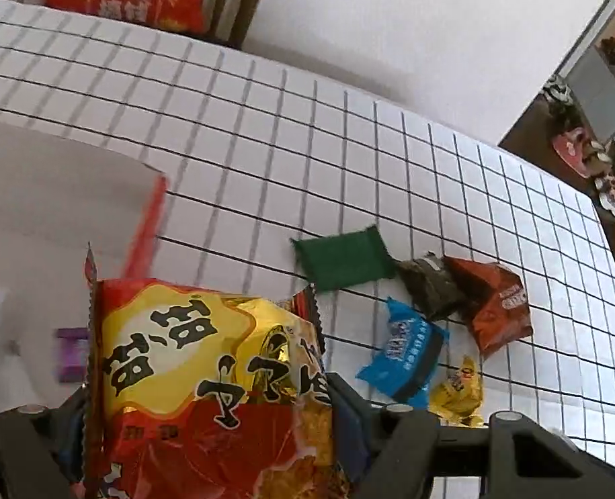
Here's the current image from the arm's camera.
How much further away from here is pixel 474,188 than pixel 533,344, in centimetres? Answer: 9.6cm
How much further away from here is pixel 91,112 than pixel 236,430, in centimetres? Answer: 32.1cm
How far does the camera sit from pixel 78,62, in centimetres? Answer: 46.1cm
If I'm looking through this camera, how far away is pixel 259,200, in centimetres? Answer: 44.3cm
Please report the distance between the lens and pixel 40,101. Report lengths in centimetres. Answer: 41.8cm
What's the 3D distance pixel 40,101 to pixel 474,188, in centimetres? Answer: 48.2cm
